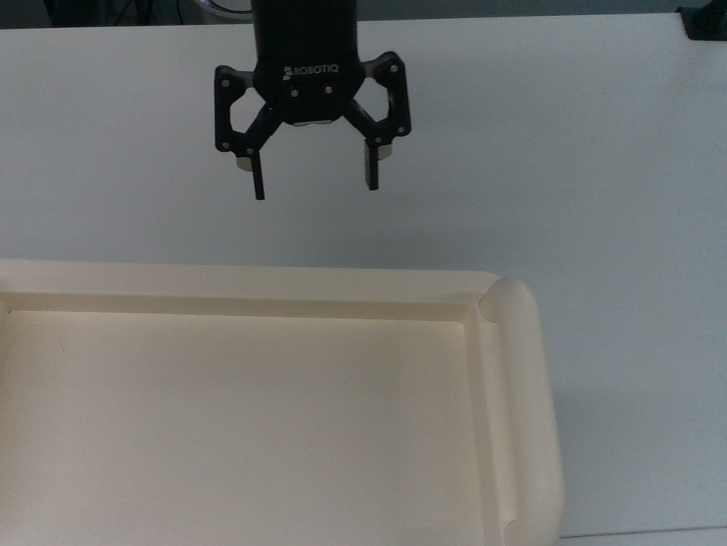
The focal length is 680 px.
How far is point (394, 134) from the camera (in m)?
0.526
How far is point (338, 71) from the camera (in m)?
0.494
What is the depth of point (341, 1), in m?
0.452
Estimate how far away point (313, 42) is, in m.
0.457
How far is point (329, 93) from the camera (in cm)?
49.3
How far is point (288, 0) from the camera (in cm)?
44.5
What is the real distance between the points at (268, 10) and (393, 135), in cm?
13.7
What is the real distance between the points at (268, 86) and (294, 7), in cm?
6.6
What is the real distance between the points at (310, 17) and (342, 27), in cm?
2.5
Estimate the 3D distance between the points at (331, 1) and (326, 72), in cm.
5.6
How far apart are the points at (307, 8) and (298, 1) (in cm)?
0.7
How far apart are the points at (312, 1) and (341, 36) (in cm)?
3.2
